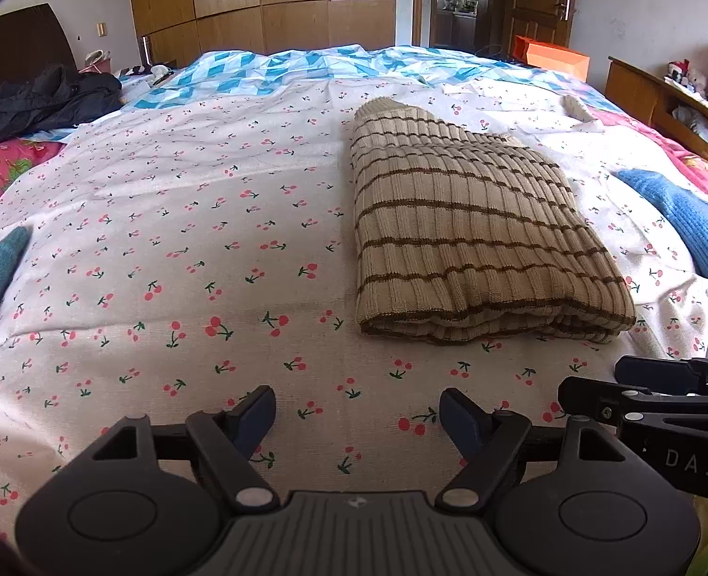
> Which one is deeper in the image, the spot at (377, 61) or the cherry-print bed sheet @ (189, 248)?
Probably the spot at (377, 61).
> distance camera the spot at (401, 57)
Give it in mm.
The depth is 844 millimeters.
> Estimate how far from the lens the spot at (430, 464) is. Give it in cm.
Estimated at 14.2 centimeters.
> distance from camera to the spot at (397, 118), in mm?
317 millimeters or so.
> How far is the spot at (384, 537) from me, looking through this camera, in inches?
It's about 1.9 inches away.
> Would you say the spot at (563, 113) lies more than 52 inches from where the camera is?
Nope
